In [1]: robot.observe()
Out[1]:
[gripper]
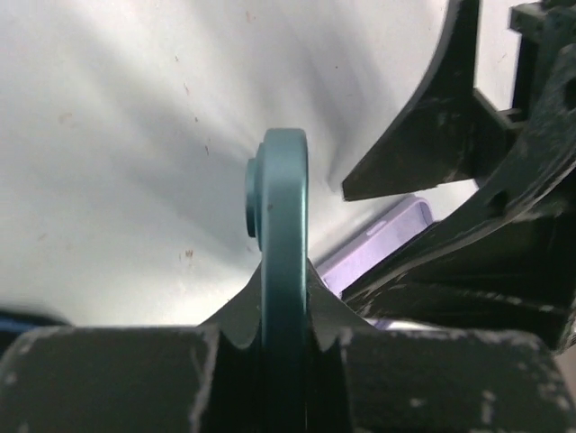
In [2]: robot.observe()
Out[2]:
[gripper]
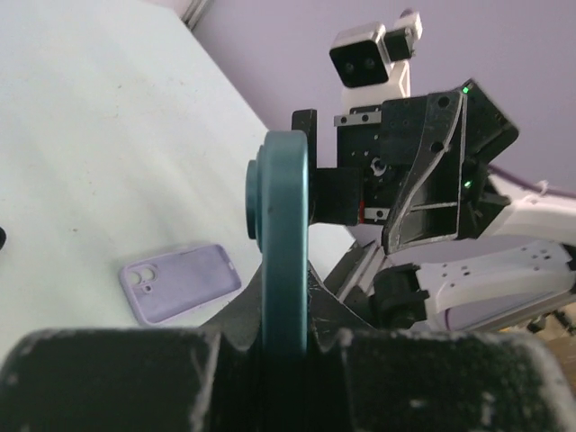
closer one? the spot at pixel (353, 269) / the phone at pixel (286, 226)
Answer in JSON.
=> {"value": "phone at pixel (286, 226)"}
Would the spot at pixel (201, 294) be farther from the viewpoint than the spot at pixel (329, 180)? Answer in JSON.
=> {"value": true}
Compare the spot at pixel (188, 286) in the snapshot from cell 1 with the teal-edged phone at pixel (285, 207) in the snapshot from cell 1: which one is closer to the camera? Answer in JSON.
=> {"value": "teal-edged phone at pixel (285, 207) in the snapshot from cell 1"}
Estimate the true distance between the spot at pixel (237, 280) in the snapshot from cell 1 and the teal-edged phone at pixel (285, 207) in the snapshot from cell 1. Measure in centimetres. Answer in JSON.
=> {"value_cm": 14.2}
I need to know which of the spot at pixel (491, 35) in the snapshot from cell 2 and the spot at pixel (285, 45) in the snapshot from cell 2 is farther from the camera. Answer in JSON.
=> {"value": "spot at pixel (285, 45) in the snapshot from cell 2"}
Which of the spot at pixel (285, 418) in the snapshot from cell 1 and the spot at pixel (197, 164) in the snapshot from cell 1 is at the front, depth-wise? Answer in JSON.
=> {"value": "spot at pixel (285, 418) in the snapshot from cell 1"}
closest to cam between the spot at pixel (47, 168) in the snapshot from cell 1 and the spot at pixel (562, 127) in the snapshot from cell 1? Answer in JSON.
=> {"value": "spot at pixel (562, 127) in the snapshot from cell 1"}
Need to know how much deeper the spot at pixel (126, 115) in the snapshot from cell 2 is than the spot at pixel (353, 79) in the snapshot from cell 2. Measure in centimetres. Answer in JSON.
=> {"value_cm": 22.1}
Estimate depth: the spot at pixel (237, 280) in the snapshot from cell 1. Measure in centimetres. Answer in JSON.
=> {"value_cm": 20.4}
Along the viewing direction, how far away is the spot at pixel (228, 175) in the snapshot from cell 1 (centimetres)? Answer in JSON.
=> {"value_cm": 19.2}
